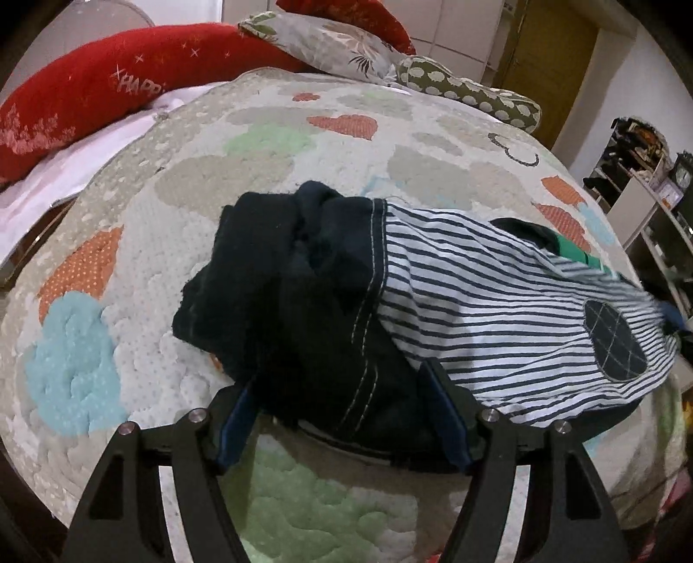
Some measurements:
Range to the spot at column 329, row 295? No need to be exact. Spell it out.
nine centimetres
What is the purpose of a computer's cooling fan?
A cooling fan moves air through the computer to carry heat away from its components.
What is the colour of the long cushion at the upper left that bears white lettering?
Red
How far away does the quilt at column 269, row 143 sit from the point where this was shot? No need to be exact. Spell it out.
twenty-three centimetres
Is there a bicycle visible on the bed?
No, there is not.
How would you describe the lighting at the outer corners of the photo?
Dark and shadowed
